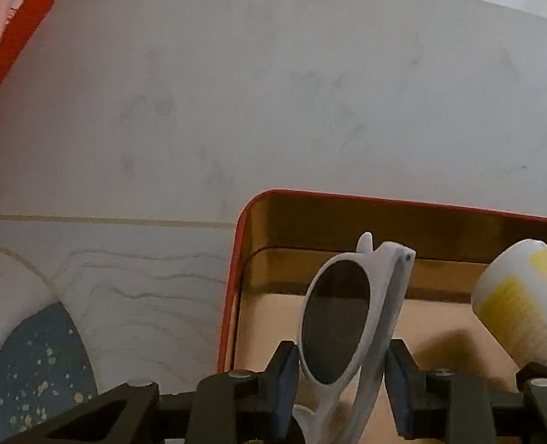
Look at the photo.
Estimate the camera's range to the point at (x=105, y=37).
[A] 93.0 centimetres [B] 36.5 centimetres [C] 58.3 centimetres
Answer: B
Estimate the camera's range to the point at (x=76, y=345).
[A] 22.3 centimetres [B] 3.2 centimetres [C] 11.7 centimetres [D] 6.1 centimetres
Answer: A
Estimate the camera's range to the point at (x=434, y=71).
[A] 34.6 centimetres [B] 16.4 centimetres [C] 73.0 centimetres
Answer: A
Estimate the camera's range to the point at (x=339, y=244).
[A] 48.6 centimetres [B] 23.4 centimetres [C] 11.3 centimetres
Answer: B
